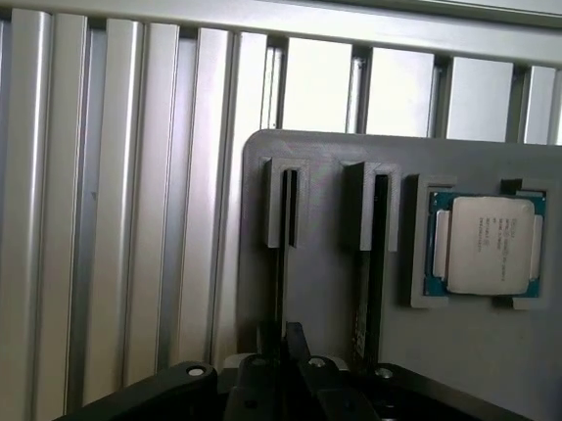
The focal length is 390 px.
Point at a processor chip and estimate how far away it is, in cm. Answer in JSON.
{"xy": [486, 244], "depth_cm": 16.2}
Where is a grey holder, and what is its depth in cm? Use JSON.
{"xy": [322, 180], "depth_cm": 17.0}
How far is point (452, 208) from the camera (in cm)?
16.1
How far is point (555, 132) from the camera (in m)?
0.187
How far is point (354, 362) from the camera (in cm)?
17.1
